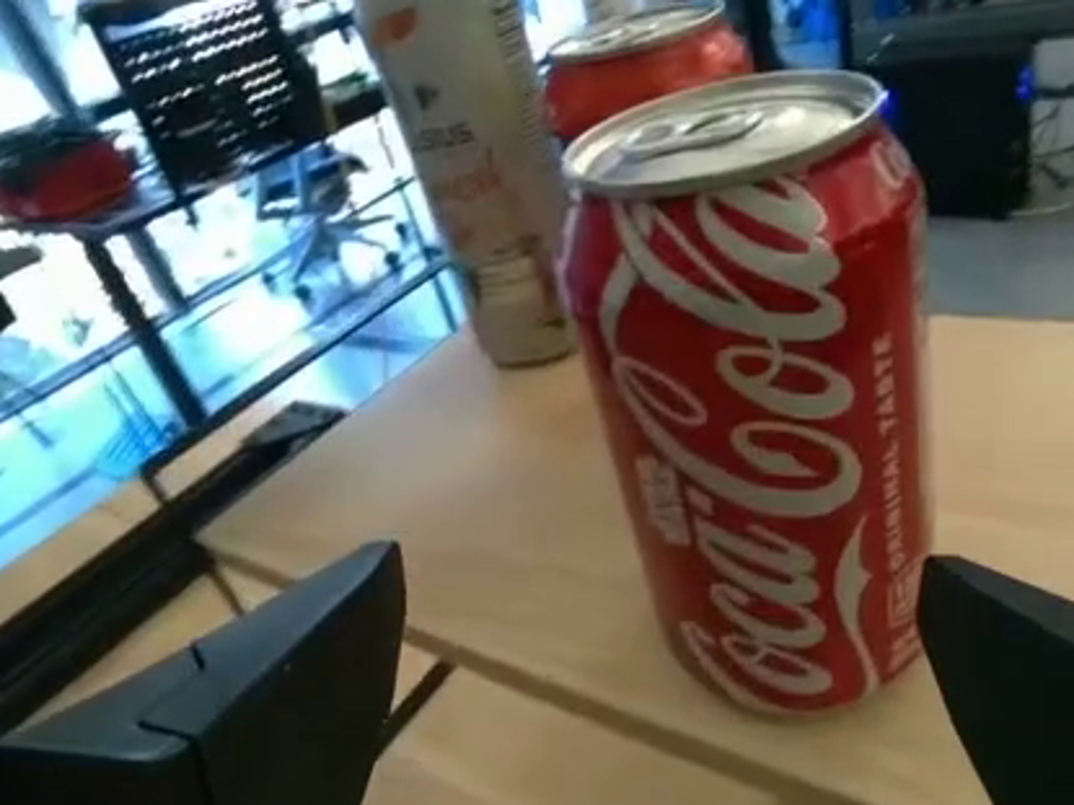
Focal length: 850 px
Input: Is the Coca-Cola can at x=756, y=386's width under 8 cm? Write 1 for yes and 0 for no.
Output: 1
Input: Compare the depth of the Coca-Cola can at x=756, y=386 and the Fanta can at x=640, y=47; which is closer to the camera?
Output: The Coca-Cola can.
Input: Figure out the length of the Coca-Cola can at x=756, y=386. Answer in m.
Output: 0.131 m.
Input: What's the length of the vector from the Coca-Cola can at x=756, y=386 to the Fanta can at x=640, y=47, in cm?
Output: 13.6 cm.
